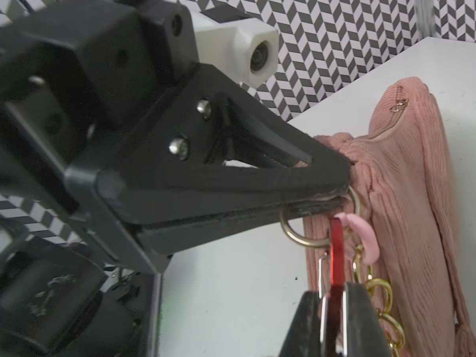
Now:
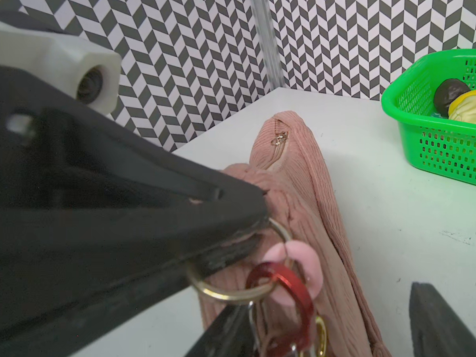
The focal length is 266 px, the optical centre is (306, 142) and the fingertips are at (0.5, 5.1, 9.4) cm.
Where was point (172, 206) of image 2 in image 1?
[274, 168]
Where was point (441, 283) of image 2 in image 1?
out of view
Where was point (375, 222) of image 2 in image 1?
out of view
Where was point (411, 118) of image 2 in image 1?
out of view
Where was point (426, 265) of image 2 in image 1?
out of view
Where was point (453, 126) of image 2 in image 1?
out of view
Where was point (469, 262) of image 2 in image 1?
out of view
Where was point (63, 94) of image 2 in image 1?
[231, 80]
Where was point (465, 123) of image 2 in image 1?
out of view
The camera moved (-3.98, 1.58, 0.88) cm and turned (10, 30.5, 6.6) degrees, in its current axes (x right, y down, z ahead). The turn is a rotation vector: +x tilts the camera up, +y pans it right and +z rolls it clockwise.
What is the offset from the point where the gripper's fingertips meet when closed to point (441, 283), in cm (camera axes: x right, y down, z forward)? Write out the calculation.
In image 1: out of view, so can't triangulate
Estimated depth ≈ 24.6 cm
Right of the camera ≈ 12.4 cm
Down from the camera ≈ 12.1 cm
Offset = (right, down, depth) - fingertips = (12.4, 12.1, 24.6) - (0.5, 5.1, 9.4) = (11.9, 7.0, 15.2) cm
If I closed now, would that point be between the fingertips? no
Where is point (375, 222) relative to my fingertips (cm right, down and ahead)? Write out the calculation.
In image 1: out of view, so can't triangulate
Estimated depth ≈ 31.1 cm
Right of the camera ≈ 7.9 cm
Down from the camera ≈ 8.7 cm
Offset = (right, down, depth) - fingertips = (7.9, 8.7, 31.1) - (0.5, 5.1, 9.4) = (7.4, 3.6, 21.7) cm
If I closed now, would that point be between the fingertips? no
